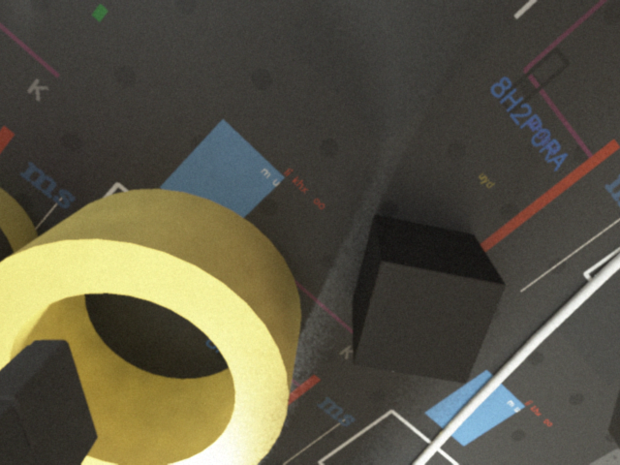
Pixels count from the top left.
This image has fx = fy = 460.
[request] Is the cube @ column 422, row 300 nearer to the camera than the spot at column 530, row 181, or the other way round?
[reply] the cube @ column 422, row 300
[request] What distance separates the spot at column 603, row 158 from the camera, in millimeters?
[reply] 167 millimeters
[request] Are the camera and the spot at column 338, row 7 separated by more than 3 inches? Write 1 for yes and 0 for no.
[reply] 1
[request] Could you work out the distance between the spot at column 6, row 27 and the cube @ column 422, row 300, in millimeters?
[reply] 169 millimeters
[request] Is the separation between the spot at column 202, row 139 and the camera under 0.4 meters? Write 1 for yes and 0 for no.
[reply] 1
